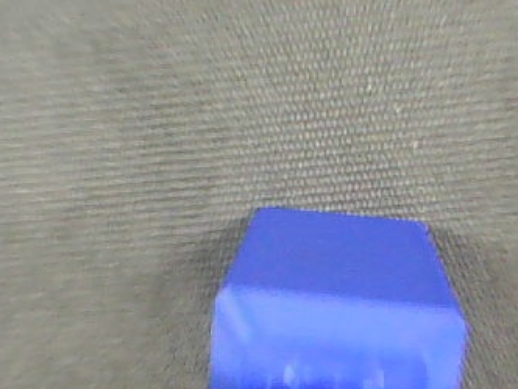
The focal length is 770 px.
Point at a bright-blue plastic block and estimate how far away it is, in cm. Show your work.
Location: (337, 322)
Endpoints: (211, 361), (458, 383)
Apparent size = √((458 - 211)² + (383 - 361)²) = 248 px
Real size ≈ 4.2 cm
Distance = focal length × real size / apparent size = 770 × 4.2 / 248 = 13.0 cm
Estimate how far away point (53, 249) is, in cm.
21.1
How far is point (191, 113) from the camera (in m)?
0.198
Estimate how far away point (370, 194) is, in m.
0.201
